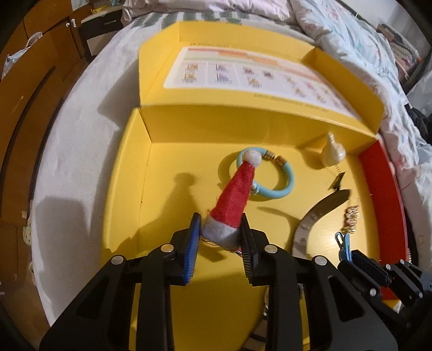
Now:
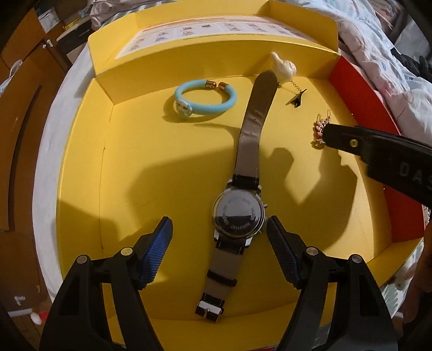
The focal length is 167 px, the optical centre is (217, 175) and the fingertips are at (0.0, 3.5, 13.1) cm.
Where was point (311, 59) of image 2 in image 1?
[354, 139]
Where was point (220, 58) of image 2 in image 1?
[284, 128]
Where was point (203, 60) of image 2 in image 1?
[267, 125]
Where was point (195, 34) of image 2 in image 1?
[263, 90]
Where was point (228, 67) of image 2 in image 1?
[286, 137]
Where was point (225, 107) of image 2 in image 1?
[285, 193]
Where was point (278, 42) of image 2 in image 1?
[339, 125]
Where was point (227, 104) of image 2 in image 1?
[287, 190]
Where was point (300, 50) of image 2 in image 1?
[350, 133]
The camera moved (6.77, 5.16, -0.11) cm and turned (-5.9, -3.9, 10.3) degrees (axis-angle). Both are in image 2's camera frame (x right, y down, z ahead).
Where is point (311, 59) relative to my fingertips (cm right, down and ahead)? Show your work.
Match in image 1: (354, 139)
Lens distortion: too large to triangulate
Depth ≈ 15.3 cm
Right of the camera ≈ 12.4 cm
Down from the camera ≈ -15.3 cm
From the fingertips = (right, down, depth) − fingertips = (12.4, -15.3, 15.3) − (0.0, 3.5, 13.1) = (12.4, -18.8, 2.2) cm
Between the fingers? no
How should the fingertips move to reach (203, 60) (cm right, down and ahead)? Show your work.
Match in image 1: (267, 125)
Lens distortion: too large to triangulate
Depth ≈ 15.2 cm
Right of the camera ≈ -1.5 cm
Down from the camera ≈ -12.8 cm
From the fingertips = (right, down, depth) − fingertips = (-1.5, -12.8, 15.2) − (0.0, 3.5, 13.1) = (-1.5, -16.3, 2.1) cm
Between the fingers? no
